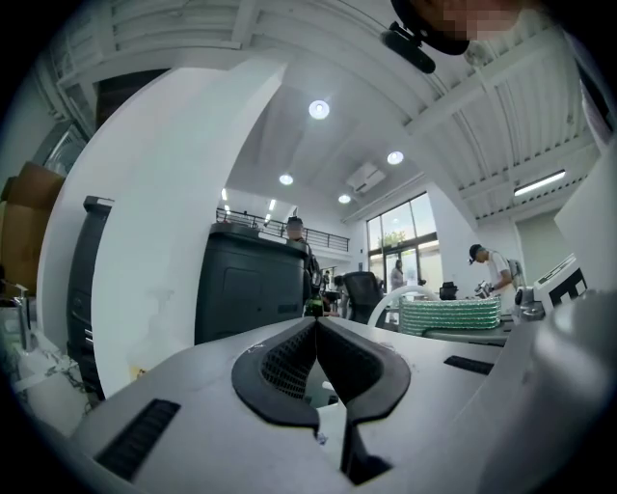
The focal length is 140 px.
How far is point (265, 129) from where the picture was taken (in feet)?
11.306

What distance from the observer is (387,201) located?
5410 millimetres

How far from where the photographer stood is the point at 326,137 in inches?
142.97

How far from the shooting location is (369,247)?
6275 millimetres

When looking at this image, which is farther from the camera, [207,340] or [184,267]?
[207,340]

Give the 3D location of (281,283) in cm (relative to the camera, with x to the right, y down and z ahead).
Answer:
(-13.7, 17.1, 65.7)

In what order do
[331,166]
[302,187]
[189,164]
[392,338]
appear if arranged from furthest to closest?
[302,187], [331,166], [189,164], [392,338]

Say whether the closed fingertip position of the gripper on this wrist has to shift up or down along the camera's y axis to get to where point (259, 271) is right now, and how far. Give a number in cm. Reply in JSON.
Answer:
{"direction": "down", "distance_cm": 5.5}

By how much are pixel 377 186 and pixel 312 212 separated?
9.382ft

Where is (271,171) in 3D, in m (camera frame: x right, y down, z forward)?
(-1.473, -2.760, 4.920)

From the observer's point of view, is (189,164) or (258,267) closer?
(189,164)

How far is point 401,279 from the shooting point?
4.753 meters

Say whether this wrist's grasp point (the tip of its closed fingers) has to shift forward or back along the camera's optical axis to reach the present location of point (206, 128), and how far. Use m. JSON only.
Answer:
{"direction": "forward", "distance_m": 0.187}

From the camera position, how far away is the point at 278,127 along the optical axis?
340.0 cm

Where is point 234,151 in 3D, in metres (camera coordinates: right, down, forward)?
(-0.334, -0.412, 0.529)

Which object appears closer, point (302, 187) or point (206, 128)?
point (206, 128)

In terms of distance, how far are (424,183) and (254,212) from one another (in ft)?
21.046

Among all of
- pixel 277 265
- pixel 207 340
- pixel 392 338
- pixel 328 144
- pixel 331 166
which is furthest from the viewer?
pixel 331 166

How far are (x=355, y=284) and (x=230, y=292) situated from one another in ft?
3.812

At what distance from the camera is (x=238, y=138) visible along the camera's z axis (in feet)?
1.667

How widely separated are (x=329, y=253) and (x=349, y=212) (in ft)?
7.141

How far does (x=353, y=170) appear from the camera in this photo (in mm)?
4686

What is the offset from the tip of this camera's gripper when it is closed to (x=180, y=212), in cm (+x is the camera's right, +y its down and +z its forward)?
(-30.6, -13.0, 15.3)

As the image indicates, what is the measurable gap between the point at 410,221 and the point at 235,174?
6650mm

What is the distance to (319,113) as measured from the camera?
2.816 metres

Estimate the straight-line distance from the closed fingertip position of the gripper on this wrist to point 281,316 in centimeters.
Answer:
59.1

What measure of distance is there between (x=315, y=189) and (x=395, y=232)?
3.651 m
